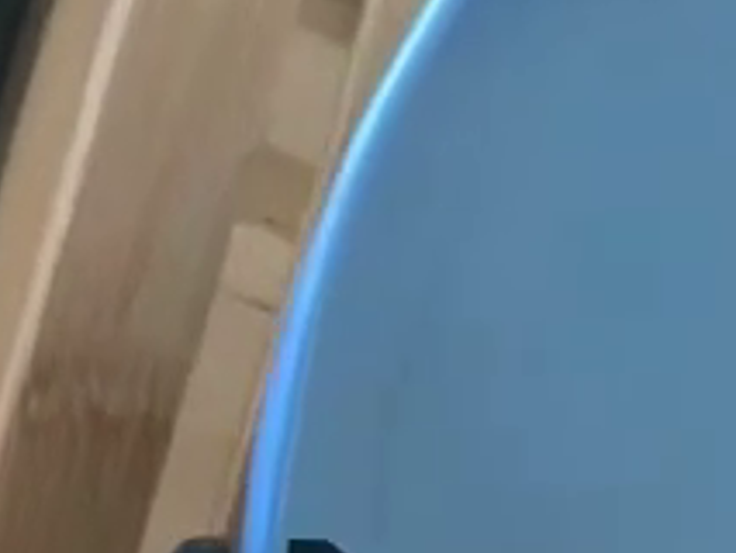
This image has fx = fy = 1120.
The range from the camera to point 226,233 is 138 mm.
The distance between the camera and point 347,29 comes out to 144 mm.
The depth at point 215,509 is 135 mm.
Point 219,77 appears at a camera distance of 138 mm.
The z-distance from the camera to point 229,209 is 138 mm.
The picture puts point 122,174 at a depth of 134 mm.
